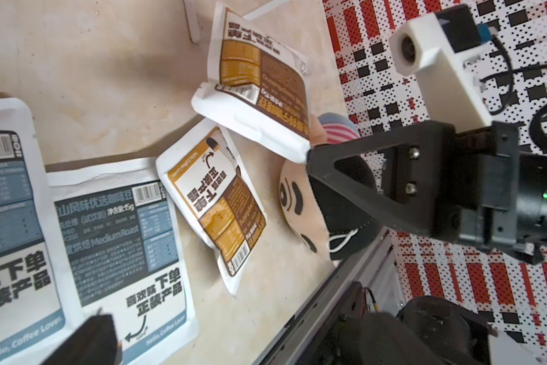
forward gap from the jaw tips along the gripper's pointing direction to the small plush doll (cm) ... 18
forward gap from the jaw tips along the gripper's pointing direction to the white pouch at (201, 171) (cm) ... 16
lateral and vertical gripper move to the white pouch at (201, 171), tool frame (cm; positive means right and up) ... (-3, -5)
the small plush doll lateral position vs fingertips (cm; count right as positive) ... +9
